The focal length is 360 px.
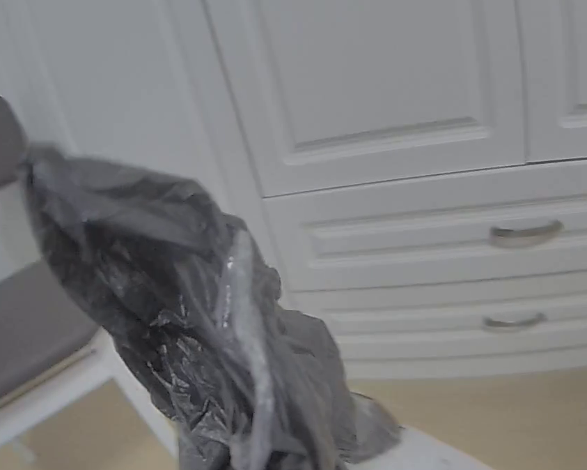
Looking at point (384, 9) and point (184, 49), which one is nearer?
point (384, 9)

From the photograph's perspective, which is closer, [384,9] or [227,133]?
[384,9]

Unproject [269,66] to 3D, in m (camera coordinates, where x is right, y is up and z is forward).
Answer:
(-0.031, 0.232, 0.472)

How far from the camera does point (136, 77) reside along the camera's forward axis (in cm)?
51.6

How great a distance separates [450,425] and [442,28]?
65.3cm

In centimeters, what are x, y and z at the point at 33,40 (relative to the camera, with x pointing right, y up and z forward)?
(-46.7, 35.6, 50.9)

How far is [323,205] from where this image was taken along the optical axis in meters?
0.558

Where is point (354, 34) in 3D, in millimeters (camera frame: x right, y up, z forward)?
(82, 257, 429)

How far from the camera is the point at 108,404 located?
82.0 centimetres

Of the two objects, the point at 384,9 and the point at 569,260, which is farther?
the point at 569,260

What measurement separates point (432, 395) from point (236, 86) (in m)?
0.675

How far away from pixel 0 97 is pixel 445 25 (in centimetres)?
75.7

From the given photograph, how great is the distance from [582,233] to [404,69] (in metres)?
0.370

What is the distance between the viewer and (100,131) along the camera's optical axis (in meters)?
0.579

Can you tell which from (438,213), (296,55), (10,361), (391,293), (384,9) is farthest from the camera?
(391,293)

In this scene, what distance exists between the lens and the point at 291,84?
1.572 feet

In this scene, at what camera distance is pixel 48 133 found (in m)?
0.606

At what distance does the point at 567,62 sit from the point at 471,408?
0.606m

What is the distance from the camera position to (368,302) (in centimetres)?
63.5

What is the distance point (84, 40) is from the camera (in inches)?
19.56

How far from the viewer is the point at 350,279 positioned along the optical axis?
61.7 centimetres

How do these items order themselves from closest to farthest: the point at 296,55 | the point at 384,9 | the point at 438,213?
the point at 384,9
the point at 296,55
the point at 438,213

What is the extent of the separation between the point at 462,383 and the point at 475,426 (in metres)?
0.104
